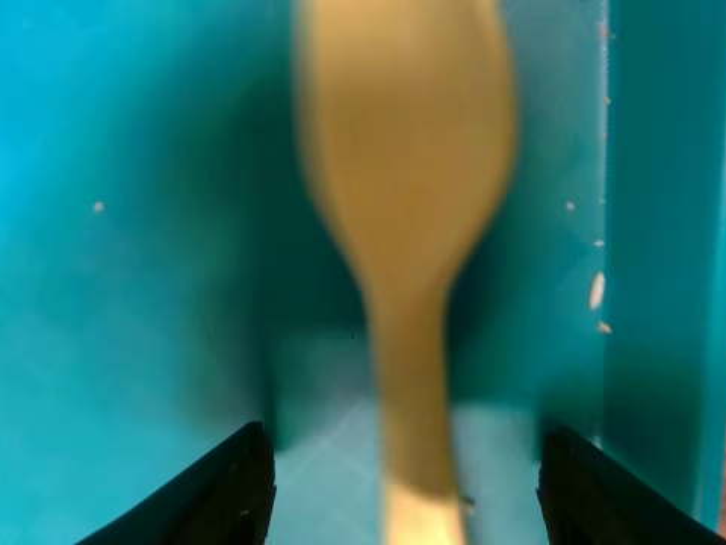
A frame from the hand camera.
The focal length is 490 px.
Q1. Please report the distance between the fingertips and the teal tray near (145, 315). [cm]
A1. Distance is 5.7 centimeters.

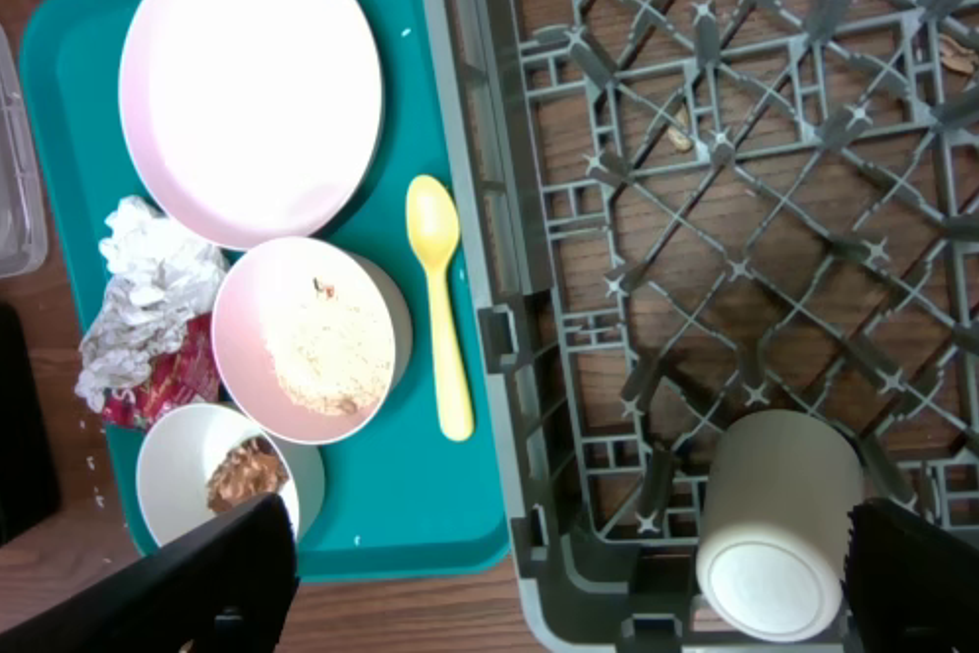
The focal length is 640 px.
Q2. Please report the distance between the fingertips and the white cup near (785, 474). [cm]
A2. Distance is 20.7 centimeters.

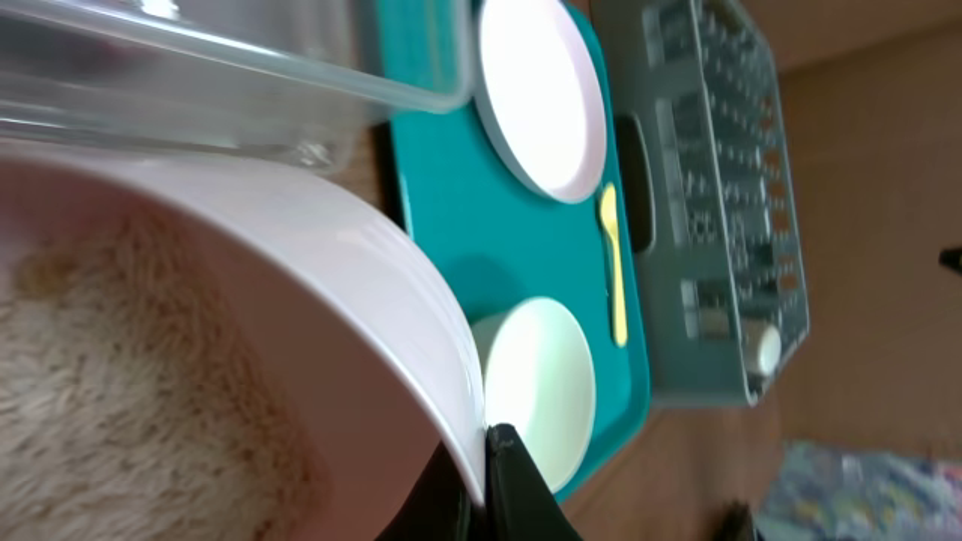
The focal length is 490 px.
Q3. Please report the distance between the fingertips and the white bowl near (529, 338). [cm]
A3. Distance is 22.1 centimeters.

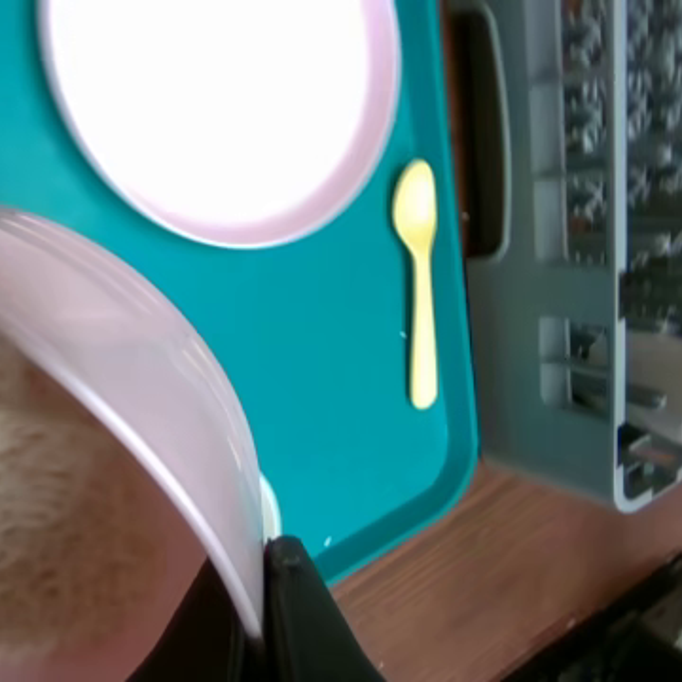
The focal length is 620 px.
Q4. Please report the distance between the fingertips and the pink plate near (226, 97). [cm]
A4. Distance is 26.3 centimeters.

